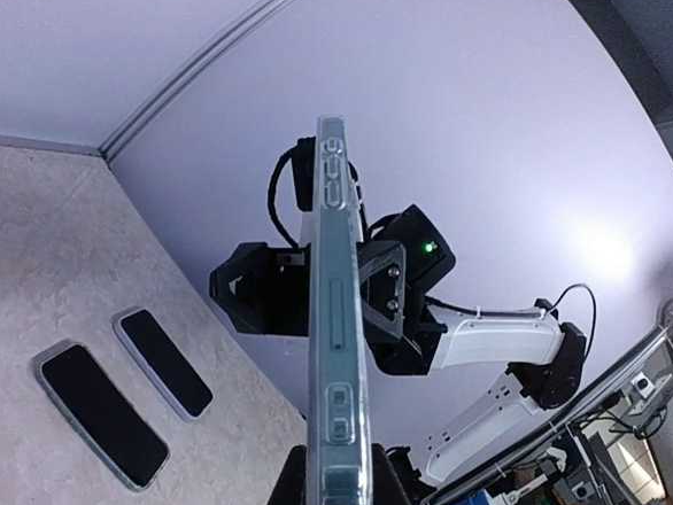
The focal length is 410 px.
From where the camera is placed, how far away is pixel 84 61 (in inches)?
18.13

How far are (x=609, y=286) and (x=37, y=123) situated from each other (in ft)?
3.516

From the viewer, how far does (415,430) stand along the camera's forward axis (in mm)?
760

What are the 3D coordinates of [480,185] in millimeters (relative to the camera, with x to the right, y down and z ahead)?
(260, -122, 696)

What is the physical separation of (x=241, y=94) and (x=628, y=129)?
77.6 centimetres

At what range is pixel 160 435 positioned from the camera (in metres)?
0.375

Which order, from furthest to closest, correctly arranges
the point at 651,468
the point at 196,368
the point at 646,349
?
1. the point at 651,468
2. the point at 646,349
3. the point at 196,368

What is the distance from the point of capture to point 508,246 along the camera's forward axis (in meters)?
0.706

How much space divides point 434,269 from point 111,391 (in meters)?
0.336

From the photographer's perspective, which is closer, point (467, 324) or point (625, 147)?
point (467, 324)

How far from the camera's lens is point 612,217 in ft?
2.239

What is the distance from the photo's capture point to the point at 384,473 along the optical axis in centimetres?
7.6

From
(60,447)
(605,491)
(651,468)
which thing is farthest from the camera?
(651,468)

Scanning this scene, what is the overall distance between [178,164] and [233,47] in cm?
25.0

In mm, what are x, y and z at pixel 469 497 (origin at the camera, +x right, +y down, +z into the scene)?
(297, 542, 755)

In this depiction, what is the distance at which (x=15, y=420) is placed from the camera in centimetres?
23.4

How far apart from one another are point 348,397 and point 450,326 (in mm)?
353

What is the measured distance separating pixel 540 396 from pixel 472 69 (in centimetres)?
56.6

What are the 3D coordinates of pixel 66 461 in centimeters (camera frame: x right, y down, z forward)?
(-22.4, 17.3, 25.3)

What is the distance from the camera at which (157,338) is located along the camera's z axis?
47.0 centimetres

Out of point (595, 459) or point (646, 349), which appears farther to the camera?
point (646, 349)

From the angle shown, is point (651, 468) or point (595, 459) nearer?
point (595, 459)

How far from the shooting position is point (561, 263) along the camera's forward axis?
0.702 metres
